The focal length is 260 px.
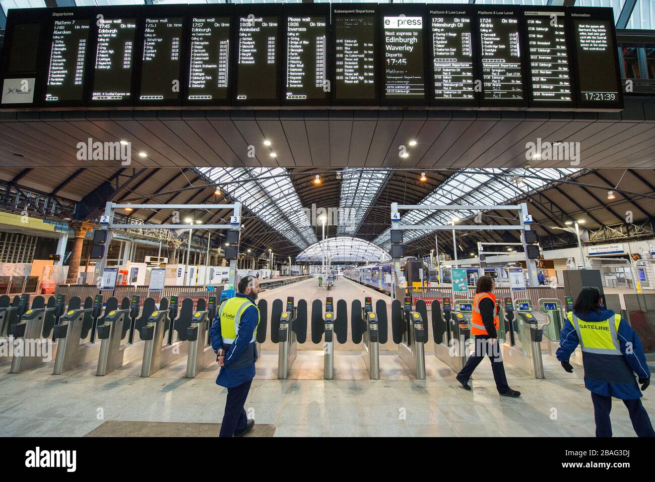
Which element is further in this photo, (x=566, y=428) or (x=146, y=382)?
(x=146, y=382)

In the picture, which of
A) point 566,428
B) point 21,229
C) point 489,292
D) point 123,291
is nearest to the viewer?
point 566,428

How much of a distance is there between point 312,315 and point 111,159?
16.6 ft

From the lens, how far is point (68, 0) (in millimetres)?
4723

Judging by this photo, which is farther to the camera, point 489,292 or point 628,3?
point 628,3

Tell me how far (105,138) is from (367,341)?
6234 mm

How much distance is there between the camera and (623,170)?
18.8m

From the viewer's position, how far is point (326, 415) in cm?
307

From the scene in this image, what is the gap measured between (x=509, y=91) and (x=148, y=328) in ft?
22.8

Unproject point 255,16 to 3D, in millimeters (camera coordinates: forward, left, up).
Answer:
(4148, 1151, 3591)

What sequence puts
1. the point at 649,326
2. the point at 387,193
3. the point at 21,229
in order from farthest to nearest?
the point at 387,193, the point at 21,229, the point at 649,326

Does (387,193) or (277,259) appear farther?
(277,259)

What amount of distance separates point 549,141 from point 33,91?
8573 mm

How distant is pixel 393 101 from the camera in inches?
154

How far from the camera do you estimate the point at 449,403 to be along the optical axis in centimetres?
341

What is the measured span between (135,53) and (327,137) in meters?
3.27

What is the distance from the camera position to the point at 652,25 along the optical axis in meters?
4.69

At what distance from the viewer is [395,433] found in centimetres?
270

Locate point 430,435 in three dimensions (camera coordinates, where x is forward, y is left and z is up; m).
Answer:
(2.66, -1.06, -2.01)

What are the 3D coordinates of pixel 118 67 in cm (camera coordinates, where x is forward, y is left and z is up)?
(407, 329, 273)

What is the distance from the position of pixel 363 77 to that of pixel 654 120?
15.0 feet

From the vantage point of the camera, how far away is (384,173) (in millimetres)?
25516

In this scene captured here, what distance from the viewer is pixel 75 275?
16.9 meters
